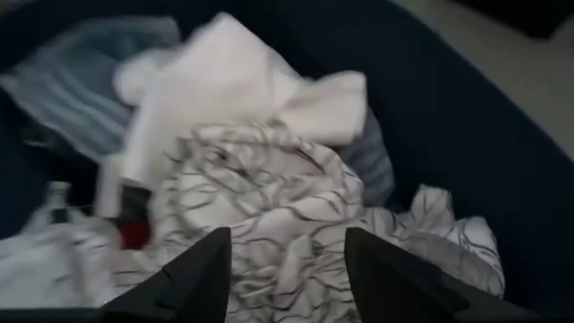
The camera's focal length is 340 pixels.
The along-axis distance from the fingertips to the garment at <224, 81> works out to 177 millimeters.
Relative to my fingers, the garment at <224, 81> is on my left.
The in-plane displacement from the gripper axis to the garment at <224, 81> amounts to 34 millimeters left and 38 millimeters up.
